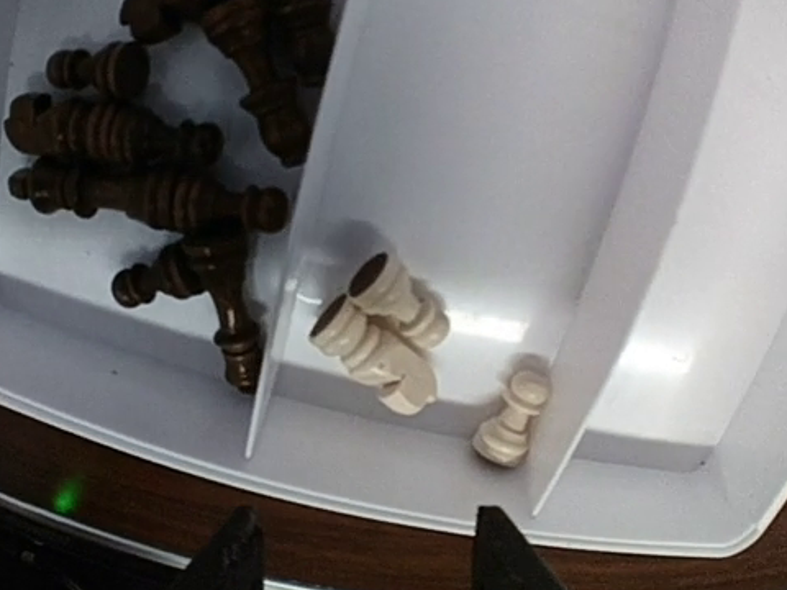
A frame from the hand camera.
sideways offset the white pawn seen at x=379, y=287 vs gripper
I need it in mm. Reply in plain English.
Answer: Around 2 mm to the right.
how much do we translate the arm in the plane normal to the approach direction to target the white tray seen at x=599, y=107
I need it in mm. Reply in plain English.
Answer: 60 mm to the right and 65 mm up to line up with the white tray seen at x=599, y=107.
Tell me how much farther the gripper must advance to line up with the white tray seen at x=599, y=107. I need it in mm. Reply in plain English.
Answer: Estimated 73 mm.
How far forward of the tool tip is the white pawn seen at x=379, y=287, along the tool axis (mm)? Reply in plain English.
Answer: I'd say 59 mm.
